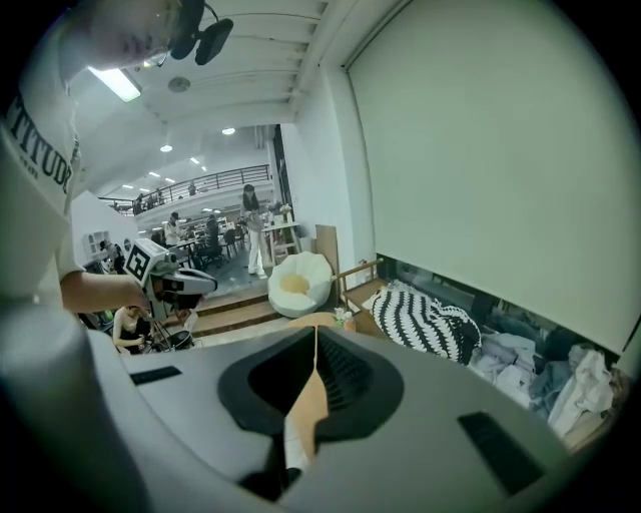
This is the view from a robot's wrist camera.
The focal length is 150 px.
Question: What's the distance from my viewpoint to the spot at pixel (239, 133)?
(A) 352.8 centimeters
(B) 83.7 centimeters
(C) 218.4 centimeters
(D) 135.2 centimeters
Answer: A

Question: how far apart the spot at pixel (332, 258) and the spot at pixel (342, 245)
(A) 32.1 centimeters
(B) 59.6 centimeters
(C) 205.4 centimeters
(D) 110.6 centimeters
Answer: A

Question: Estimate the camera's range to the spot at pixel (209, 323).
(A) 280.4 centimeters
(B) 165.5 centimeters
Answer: B

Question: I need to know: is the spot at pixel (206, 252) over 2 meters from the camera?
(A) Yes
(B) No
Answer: A

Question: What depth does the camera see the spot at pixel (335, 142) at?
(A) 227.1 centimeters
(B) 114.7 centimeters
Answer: B

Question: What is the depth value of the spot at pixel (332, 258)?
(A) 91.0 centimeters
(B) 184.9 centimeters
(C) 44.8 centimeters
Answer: B

